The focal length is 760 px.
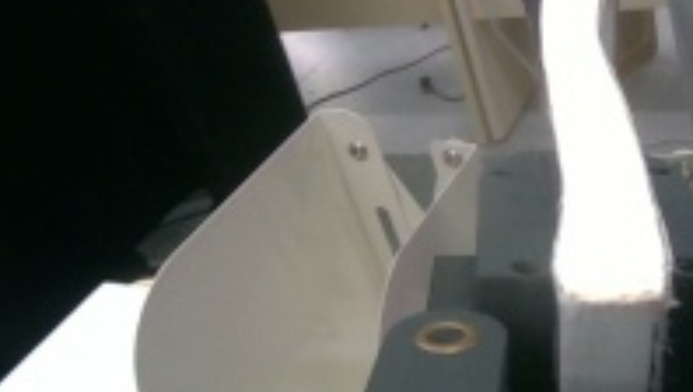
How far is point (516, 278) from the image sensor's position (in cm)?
7.6

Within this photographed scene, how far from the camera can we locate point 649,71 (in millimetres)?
1879

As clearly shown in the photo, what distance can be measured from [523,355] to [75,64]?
4.841 feet

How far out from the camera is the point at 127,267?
1585mm

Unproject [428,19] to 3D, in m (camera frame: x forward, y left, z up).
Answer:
(1.669, -0.184, 0.391)

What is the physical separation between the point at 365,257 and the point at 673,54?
1800 mm

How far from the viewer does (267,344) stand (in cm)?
32.1

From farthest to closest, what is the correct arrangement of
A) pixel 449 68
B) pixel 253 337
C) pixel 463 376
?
1. pixel 449 68
2. pixel 253 337
3. pixel 463 376

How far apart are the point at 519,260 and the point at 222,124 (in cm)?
149.7

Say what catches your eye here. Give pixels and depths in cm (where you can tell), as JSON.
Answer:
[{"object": "wooden slotted rack", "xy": [271, 281], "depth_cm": 32.1}, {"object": "purple-covered book", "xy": [589, 71]}]

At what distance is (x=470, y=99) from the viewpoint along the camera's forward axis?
1.747 meters

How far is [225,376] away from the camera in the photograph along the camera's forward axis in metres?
0.302

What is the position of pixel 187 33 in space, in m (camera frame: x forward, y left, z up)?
(1.439, 0.276, 0.294)

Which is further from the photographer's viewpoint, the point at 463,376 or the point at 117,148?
the point at 117,148

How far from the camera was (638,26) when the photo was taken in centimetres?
183.4

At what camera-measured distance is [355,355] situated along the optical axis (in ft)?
1.215

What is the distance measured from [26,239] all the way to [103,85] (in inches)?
11.95

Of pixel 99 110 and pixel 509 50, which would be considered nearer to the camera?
pixel 99 110
